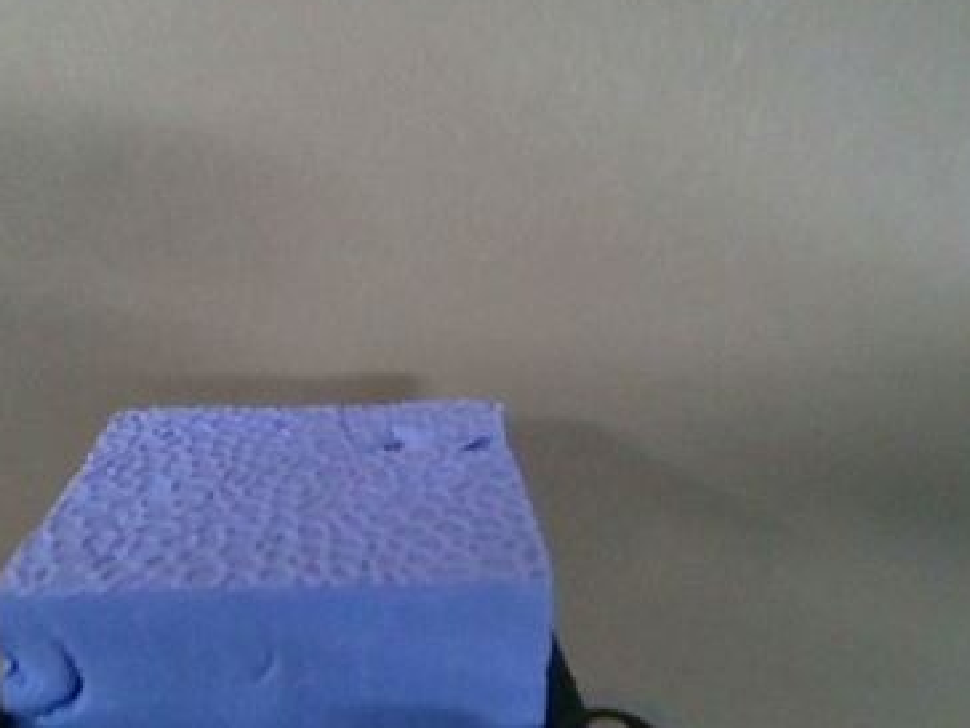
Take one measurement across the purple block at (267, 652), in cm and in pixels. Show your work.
True size: about 5.8 cm
Endpoints: (1, 652), (547, 652)
Size in pixels = 547 - 1 = 546 px
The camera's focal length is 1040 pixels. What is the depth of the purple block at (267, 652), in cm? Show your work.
Depth = focal length * true size / size in pixels = 1040 * 5.8 / 546 = 11.0 cm
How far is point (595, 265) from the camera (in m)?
0.186
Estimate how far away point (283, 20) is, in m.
0.180
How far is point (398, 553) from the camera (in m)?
0.114
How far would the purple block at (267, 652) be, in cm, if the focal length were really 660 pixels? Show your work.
Depth = focal length * true size / size in pixels = 660 * 5.8 / 546 = 7.0 cm
